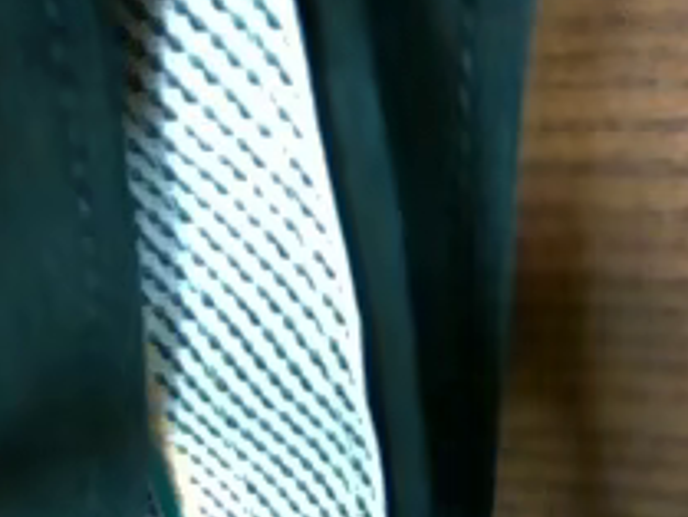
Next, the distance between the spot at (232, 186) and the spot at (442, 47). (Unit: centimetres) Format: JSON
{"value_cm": 2}

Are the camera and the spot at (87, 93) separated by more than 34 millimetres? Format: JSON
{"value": true}

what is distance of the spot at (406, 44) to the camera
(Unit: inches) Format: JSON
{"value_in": 3}

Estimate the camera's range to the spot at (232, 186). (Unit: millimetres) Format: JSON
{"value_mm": 84}

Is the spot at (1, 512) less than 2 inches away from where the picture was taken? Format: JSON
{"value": false}

